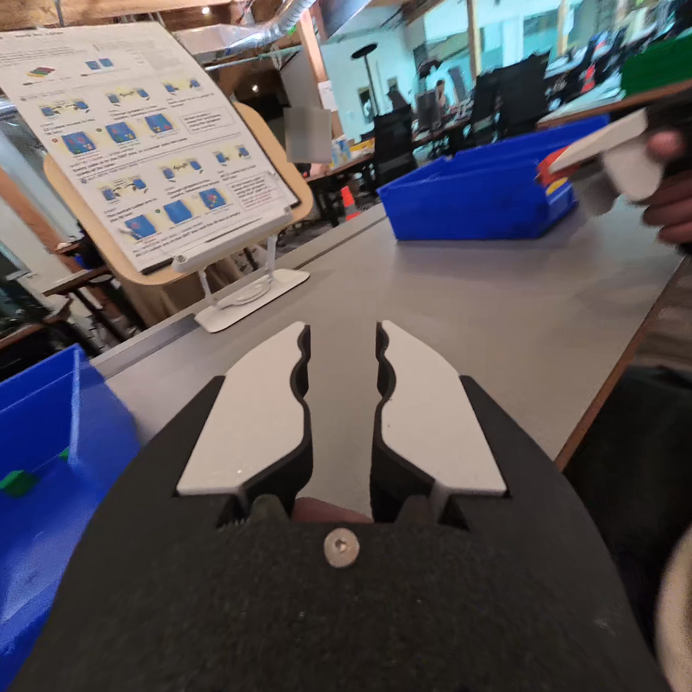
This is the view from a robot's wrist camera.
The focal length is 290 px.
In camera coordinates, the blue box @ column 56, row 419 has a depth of 346 mm.
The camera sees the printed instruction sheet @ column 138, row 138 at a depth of 442 mm.
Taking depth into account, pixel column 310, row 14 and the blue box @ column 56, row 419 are 6953 mm apart.
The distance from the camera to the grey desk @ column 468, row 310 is 320 mm.
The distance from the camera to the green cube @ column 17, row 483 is 306 mm.
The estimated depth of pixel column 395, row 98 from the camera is 3610 mm.
